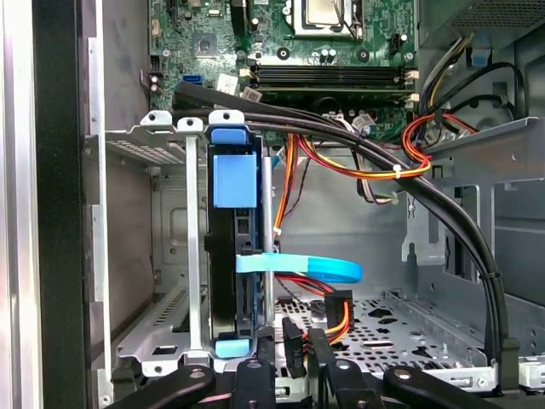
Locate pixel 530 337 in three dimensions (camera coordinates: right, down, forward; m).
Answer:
(0.147, 0.073, 0.189)

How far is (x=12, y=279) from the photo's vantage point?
0.471 ft

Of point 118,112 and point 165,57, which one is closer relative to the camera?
point 118,112

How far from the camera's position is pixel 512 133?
0.200m

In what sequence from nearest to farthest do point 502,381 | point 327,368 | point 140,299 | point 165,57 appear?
point 327,368
point 502,381
point 140,299
point 165,57

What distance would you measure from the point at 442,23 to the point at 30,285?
345mm

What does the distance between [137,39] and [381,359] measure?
0.295m

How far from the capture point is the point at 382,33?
312mm

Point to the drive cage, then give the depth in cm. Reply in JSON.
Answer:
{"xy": [192, 256], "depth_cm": 16.8}

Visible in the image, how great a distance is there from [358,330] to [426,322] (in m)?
0.048

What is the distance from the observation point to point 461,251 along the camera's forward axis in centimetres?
31.7

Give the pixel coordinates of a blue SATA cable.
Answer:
(314, 269)

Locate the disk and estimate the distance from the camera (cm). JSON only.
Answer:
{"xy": [235, 183], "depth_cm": 16.6}

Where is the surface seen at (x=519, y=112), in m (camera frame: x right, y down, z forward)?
(0.238, -0.092, 0.321)

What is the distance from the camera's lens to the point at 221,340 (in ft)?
0.542

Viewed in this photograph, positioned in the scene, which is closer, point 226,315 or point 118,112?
point 226,315

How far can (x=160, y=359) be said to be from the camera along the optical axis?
0.166 meters

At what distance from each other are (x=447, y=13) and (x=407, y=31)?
1.65 inches

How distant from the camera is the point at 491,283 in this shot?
196 millimetres

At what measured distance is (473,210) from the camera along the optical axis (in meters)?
0.241
